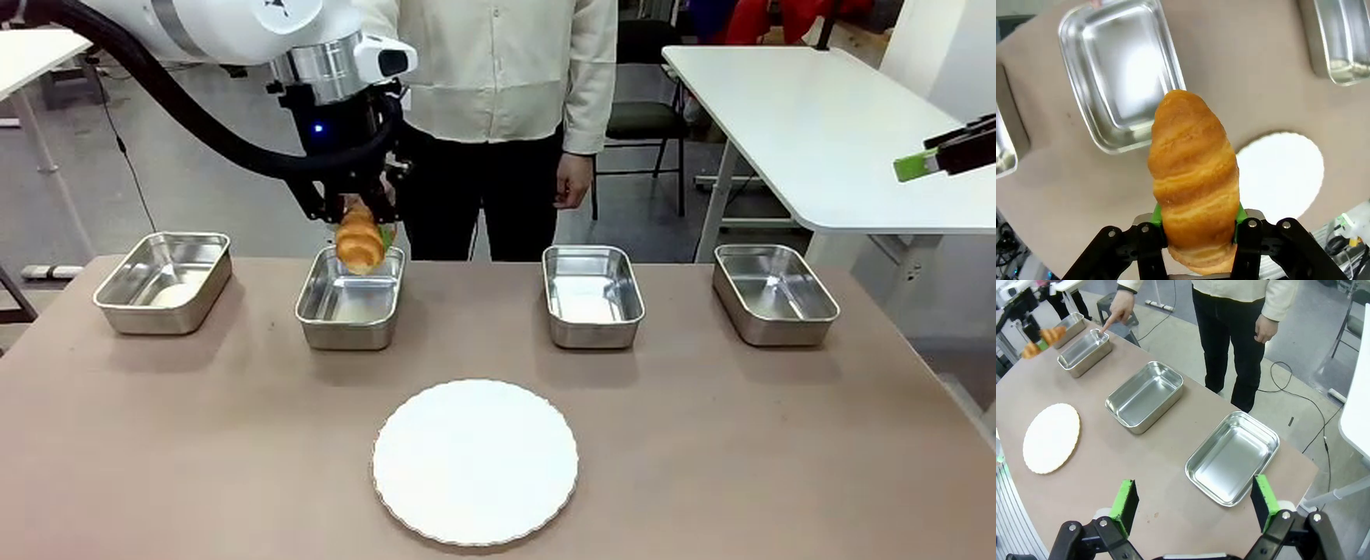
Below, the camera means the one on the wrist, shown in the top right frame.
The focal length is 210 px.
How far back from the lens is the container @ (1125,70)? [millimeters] ~273 mm.
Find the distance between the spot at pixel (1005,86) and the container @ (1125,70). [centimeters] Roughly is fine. ~21 cm.
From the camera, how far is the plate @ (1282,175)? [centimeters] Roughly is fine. ~35 cm.
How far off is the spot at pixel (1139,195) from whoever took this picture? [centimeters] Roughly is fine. ~35 cm.
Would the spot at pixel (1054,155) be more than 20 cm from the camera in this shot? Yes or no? Yes.
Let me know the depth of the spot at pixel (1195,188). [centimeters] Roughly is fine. ~10 cm.
